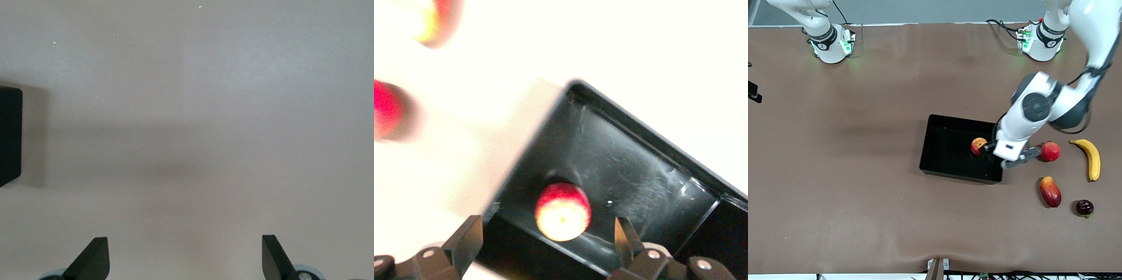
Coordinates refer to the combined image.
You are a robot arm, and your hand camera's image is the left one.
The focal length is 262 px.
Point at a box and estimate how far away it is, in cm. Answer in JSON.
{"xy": [2, 137], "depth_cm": 55.2}
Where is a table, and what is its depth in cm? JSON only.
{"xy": [185, 241], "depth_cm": 66.0}
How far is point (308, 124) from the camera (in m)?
0.581
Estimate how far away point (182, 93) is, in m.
0.582
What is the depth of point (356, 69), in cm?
55.1
